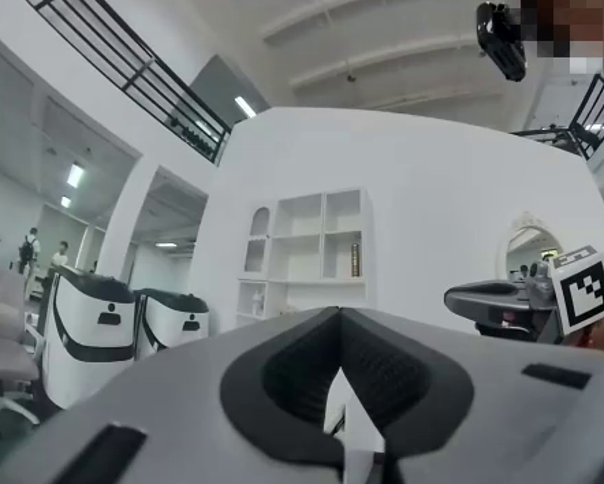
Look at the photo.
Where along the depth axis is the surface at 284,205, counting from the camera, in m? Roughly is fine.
1.73
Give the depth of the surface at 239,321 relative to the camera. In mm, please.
1583
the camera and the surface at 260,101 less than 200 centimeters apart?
no
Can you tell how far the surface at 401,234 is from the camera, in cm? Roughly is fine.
137
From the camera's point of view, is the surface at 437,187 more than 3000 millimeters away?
no
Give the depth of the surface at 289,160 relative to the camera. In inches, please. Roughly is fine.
85
